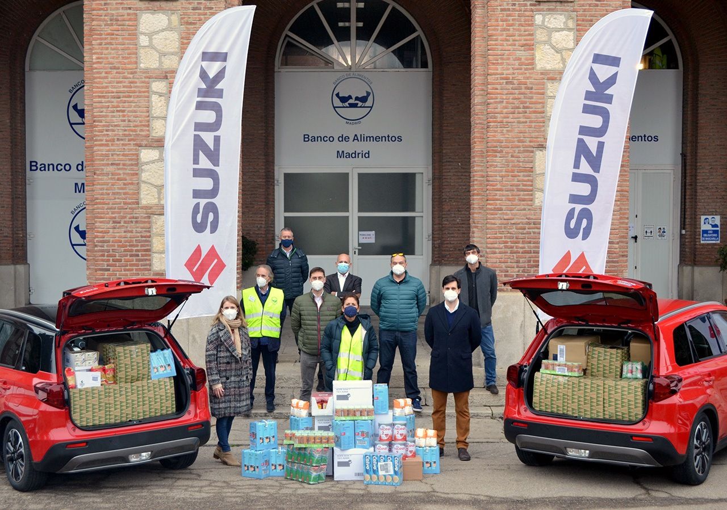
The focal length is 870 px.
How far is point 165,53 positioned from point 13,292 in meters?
7.62

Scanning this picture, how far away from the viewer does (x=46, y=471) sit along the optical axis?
7.38 meters

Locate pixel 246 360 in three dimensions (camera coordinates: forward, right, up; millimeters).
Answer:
(8680, -1171, -1060)

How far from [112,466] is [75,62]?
12683 mm

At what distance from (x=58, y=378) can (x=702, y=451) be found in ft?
18.8

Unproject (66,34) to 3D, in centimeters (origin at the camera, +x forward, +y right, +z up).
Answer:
(1803, -620, 460)

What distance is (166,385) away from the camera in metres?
8.04

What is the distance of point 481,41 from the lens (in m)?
12.6

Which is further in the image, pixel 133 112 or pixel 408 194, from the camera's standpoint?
pixel 408 194

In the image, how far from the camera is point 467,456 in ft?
29.0

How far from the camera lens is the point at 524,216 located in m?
12.4

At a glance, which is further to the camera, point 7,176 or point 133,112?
point 7,176

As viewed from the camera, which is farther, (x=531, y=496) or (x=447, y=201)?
(x=447, y=201)

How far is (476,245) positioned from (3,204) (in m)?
10.1

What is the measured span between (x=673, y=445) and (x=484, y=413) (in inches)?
152

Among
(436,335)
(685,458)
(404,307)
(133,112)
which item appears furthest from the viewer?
(133,112)

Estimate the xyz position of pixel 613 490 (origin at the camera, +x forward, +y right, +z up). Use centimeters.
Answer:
(770, 222, -210)

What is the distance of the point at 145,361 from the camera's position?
8.09 meters

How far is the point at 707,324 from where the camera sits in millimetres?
8492

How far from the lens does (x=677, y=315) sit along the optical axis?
811 centimetres

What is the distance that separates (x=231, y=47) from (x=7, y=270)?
9009 mm

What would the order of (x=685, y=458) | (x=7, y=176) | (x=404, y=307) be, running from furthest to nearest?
(x=7, y=176)
(x=404, y=307)
(x=685, y=458)

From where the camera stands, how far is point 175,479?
815 centimetres
